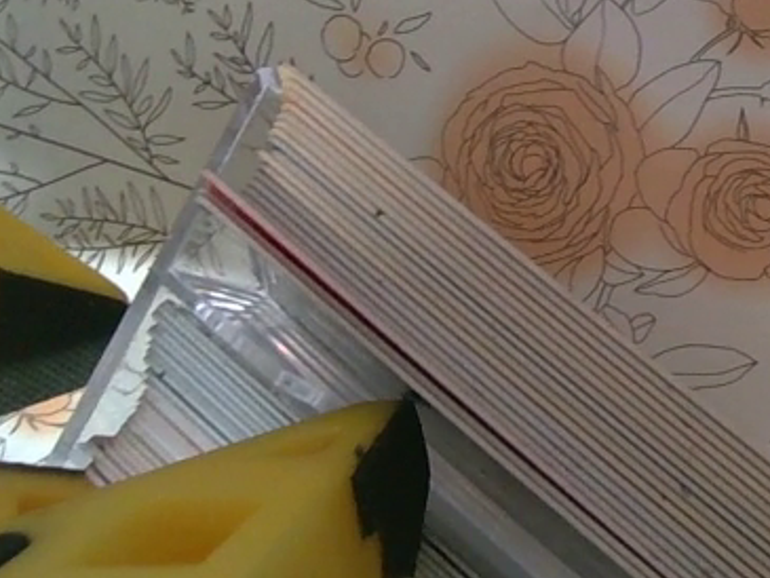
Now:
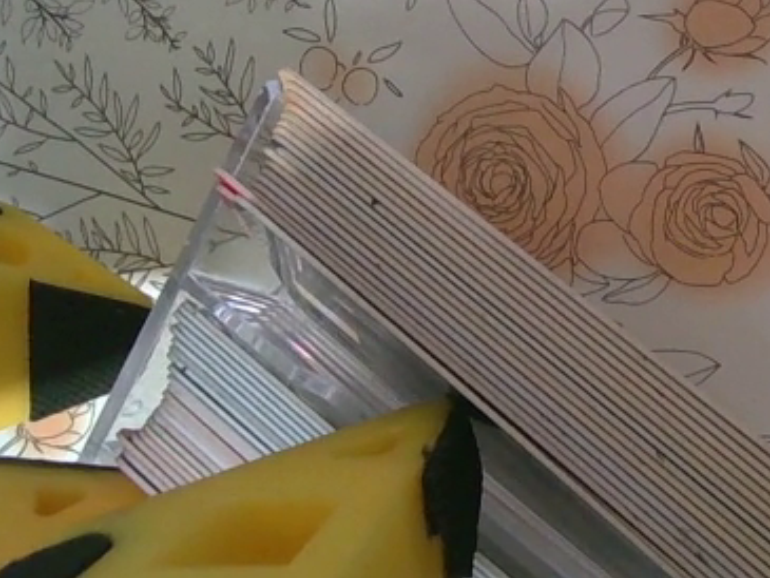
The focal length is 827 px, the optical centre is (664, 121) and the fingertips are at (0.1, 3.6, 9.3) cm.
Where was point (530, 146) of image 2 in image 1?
[564, 128]
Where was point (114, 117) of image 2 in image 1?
[123, 81]
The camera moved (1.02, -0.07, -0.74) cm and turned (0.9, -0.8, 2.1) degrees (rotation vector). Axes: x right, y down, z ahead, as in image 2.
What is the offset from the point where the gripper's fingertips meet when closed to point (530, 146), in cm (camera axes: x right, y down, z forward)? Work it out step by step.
Match in image 1: (564, 128)
Lens distortion: small
Corrected for the turn = (564, 128) rotated by (-0.9, 0.8, -2.1) degrees = (576, 144)
Shift in x = 576 - 530 = 46 px
Pixels from centre = 576 - 664 = -88 px
Depth = (focal length * move right - pixels from centre * move ahead) / shift = (827 * 1.02 - (-88) * (-0.74)) / 46 = (843.54 - 65.12) / 46 = 778.42 / 46 = 16.9 cm
Right of the camera = (x - centre x) * depth / focal length = (530 - 664) * 16.9 / 827 = -2.7 cm
Down from the camera = (y - centre y) * depth / focal length = (146 - 121) * 16.9 / 827 = 0.5 cm
From the fingertips = (right, down, depth) - fingertips = (-2.7, 0.5, 16.9) - (0.1, 3.6, 9.3) = (-2.8, -3.1, 7.6) cm
Between the fingers? no
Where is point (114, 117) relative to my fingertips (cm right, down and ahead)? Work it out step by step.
Match in image 1: (123, 81)
Lens distortion: small
Corrected for the turn = (123, 81) rotated by (-0.9, 0.8, -2.1) degrees = (139, 114)
Shift in x = 139 - 114 = 25 px
Pixels from centre = 139 - 664 = -525 px
Depth = (focal length * move right - pixels from centre * move ahead) / shift = (827 * 1.02 - (-525) * (-0.74)) / 25 = (843.54 - 388.5) / 25 = 455.04 / 25 = 18.2 cm
Right of the camera ~ -12.3 cm
Down from the camera ~ -0.1 cm
From the fingertips = (right, down, depth) - fingertips = (-12.3, -0.1, 18.2) - (0.1, 3.6, 9.3) = (-12.4, -3.7, 8.9) cm
Between the fingers? no
